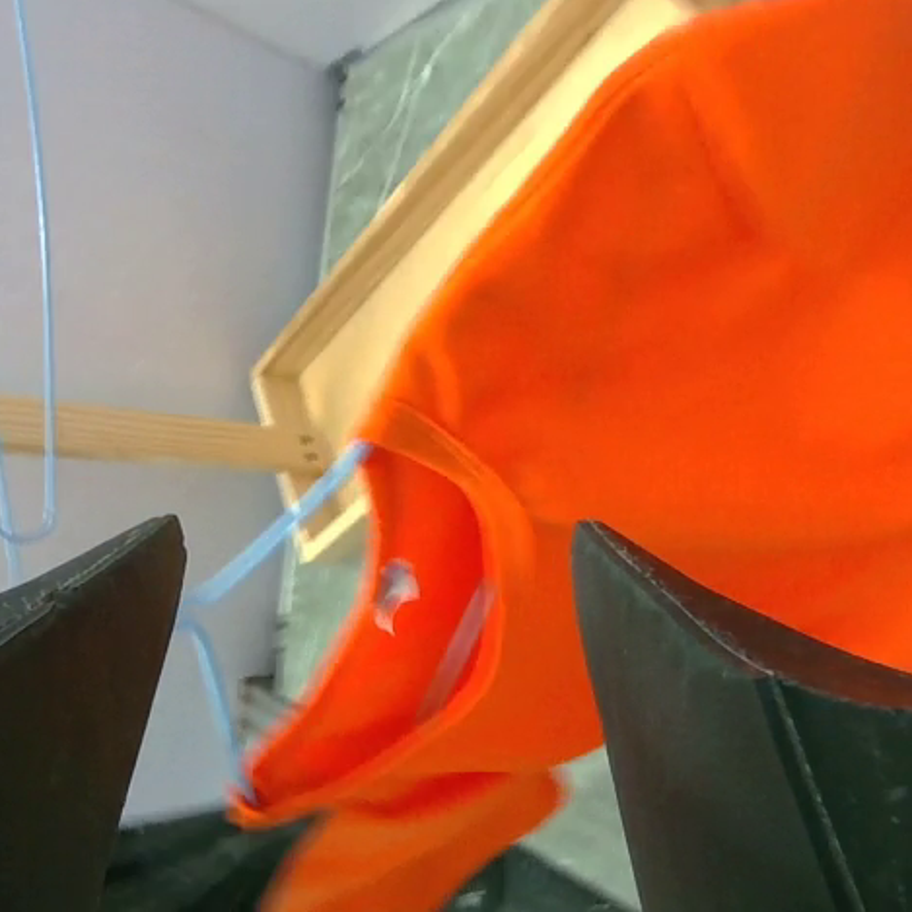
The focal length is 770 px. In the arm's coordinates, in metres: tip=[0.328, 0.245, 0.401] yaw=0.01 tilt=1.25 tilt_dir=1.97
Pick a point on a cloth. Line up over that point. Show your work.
Cloth: pixel (720, 343)
Spot straight below the gripper: (863, 568)
Offset right in the picture: about -0.010 m
Offset up in the picture: about 0.080 m
Picture right, in the arm's axes = (cos(yaw), sin(yaw)) = (cos(0.01), sin(0.01)) = (1.000, 0.010)
Picture up, in the arm's axes = (-sin(yaw), cos(yaw)) = (-0.010, 1.000)
Move = offset right * picture right + offset up * picture up = -0.010 * (1.000, 0.010) + 0.080 * (-0.010, 1.000) = (-0.011, 0.080) m
Goal = tip + move = (0.328, 0.245) + (-0.011, 0.080) = (0.317, 0.325) m
Length of the move = sqrt((-0.011)^2 + 0.080^2) = 0.081 m
Lined up before moving (within 0.02 m)? 0.081 >= 0.02, so no
